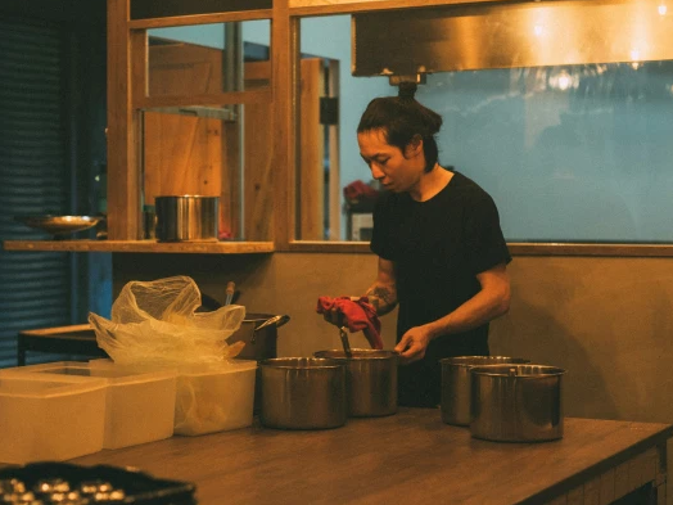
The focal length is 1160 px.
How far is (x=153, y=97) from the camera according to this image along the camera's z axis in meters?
5.42

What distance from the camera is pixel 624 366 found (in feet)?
14.3

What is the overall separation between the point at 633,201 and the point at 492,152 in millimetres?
651

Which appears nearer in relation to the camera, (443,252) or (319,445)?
(319,445)

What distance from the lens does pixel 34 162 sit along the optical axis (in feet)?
25.5

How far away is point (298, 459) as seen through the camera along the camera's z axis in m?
2.35

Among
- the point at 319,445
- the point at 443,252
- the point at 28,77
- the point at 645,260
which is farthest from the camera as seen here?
the point at 28,77

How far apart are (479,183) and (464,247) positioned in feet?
4.67

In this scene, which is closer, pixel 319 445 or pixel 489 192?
pixel 319 445

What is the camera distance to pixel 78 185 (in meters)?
8.00

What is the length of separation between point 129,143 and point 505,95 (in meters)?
1.82

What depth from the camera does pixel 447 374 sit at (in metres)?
2.78

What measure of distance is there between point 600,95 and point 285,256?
1469mm

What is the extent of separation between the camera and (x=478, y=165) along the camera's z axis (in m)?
4.91

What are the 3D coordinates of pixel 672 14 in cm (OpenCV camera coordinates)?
(124, -88, 434)

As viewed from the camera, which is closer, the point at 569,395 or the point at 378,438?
the point at 378,438

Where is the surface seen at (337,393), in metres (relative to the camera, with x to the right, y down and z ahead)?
(0.00, 0.33, 2.72)

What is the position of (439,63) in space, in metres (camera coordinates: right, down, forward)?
(0.42, -0.78, 4.77)

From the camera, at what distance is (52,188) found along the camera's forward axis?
311 inches

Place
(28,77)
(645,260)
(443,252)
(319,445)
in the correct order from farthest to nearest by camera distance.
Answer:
(28,77)
(645,260)
(443,252)
(319,445)

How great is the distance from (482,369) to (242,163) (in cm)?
279

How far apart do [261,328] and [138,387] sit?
22.0 inches

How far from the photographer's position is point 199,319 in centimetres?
275
